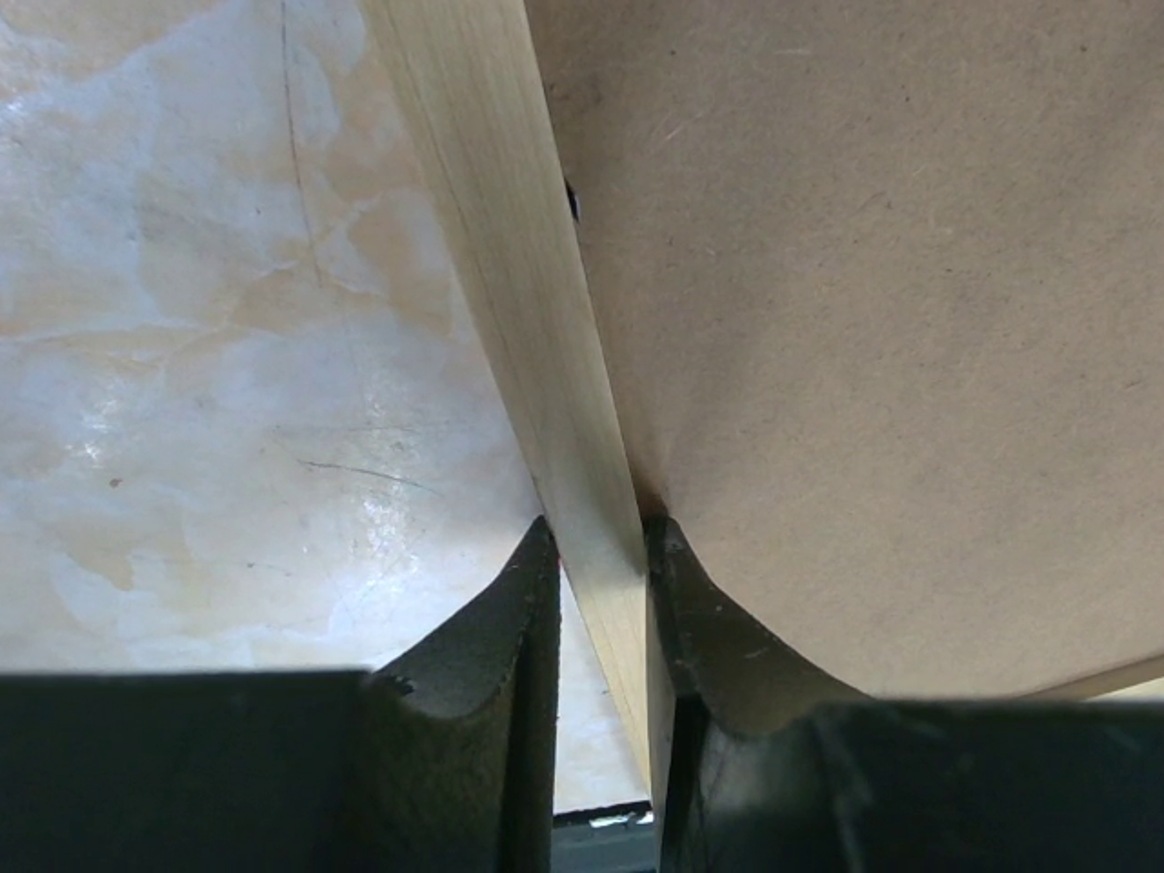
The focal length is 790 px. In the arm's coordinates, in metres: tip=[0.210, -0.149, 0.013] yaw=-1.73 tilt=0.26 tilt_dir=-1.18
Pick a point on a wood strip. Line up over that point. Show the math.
Wood strip: pixel (455, 50)
Going straight down, the gripper lands at: (605, 538)
Gap right in the picture ≈ -0.019 m
Gap up in the picture ≈ 0.090 m
Picture right, in the arm's axes = (cos(yaw), sin(yaw)) = (cos(-1.73), sin(-1.73)) = (-0.159, -0.987)
Picture up, in the arm's axes = (-sin(yaw), cos(yaw)) = (0.987, -0.159)
Move = gap right · picture right + gap up · picture up = -0.019 · (-0.159, -0.987) + 0.090 · (0.987, -0.159) = (0.092, 0.004) m
Target = tip + move = (0.210, -0.149) + (0.092, 0.004) = (0.302, -0.145) m
Distance to move = √(0.092² + 0.004²) = 0.092 m
Lined up already (within 0.02 m)? 0.092 ≥ 0.02, so no
